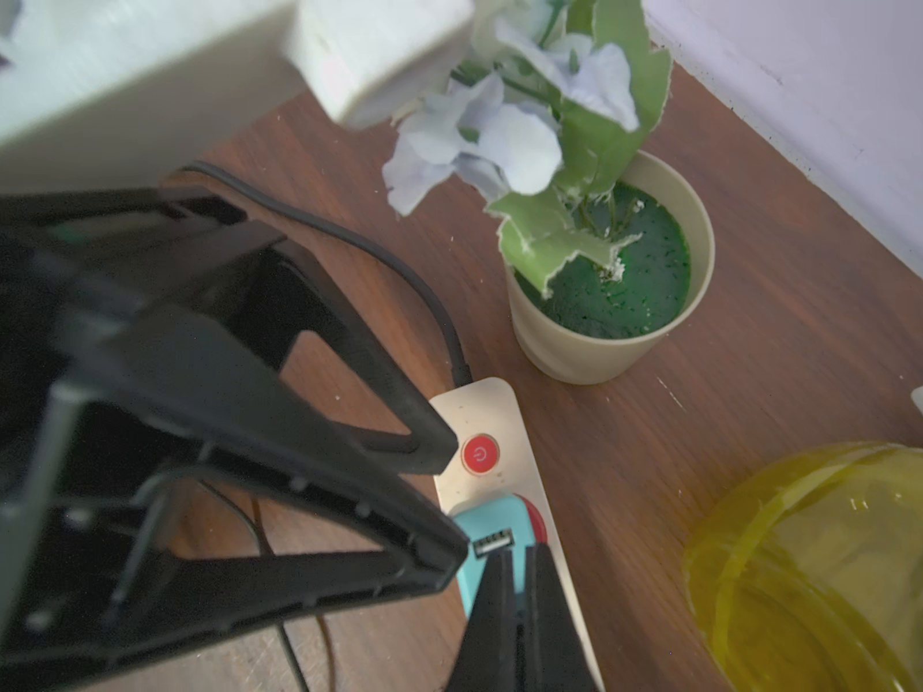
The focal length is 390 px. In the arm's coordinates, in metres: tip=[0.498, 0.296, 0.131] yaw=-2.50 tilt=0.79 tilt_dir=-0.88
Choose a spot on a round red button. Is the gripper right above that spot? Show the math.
Round red button: pixel (479, 454)
Going straight down, the gripper lands at: (509, 539)
Error right in the image: about -0.014 m
Error up in the image: about 0.031 m
Image right, in the arm's axes = (cos(yaw), sin(yaw)) = (cos(-2.50), sin(-2.50)) = (-0.801, -0.598)
Image up, in the arm's axes = (-sin(yaw), cos(yaw)) = (0.598, -0.801)
Move = error right * image right + error up * image up = -0.014 * (-0.801, -0.598) + 0.031 * (0.598, -0.801) = (0.030, -0.016) m
New position = tip + move = (0.498, 0.296) + (0.030, -0.016) = (0.528, 0.280) m
Distance to move = sqrt(0.030^2 + (-0.016)^2) = 0.034 m
Lined up (within 0.02 m)? 0.034 >= 0.02, so no
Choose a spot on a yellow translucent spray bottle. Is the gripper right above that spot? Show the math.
Yellow translucent spray bottle: pixel (865, 570)
Going straight down, the gripper lands at: (509, 539)
Error right in the image: about 0.108 m
Error up in the image: about -0.003 m
Image right, in the arm's axes = (cos(yaw), sin(yaw)) = (cos(-2.50), sin(-2.50)) = (-0.801, -0.598)
Image up, in the arm's axes = (-sin(yaw), cos(yaw)) = (0.598, -0.801)
Move = error right * image right + error up * image up = 0.108 * (-0.801, -0.598) + (-0.003) * (0.598, -0.801) = (-0.088, -0.062) m
New position = tip + move = (0.498, 0.296) + (-0.088, -0.062) = (0.410, 0.234) m
Distance to move = sqrt((-0.088)^2 + (-0.062)^2) = 0.108 m
Lined up (within 0.02 m)? 0.108 >= 0.02, so no
